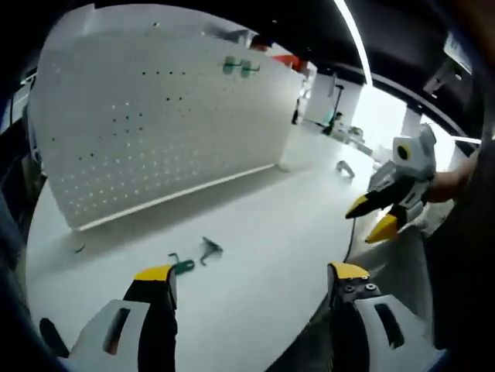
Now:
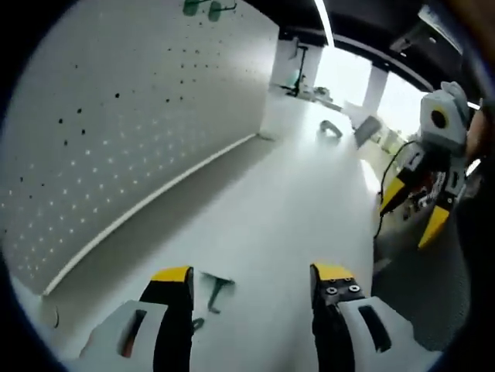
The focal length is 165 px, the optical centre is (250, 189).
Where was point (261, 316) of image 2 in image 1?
[232, 277]
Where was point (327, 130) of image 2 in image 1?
[343, 170]
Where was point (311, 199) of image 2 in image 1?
[299, 218]
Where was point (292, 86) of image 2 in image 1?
[327, 124]
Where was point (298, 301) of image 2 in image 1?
[261, 277]
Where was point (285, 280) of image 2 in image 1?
[257, 261]
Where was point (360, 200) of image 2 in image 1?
[346, 229]
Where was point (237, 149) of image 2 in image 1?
[255, 174]
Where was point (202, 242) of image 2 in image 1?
[211, 224]
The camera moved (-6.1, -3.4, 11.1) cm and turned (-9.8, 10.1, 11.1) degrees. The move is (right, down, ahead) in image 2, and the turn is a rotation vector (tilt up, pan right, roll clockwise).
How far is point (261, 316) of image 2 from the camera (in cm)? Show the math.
Same point in image 1: (232, 277)
Lens distortion: too large to triangulate
Depth ≈ 14.2 cm
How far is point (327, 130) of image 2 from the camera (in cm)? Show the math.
Same point in image 1: (343, 170)
Lens distortion: too large to triangulate
Depth ≈ 72.6 cm
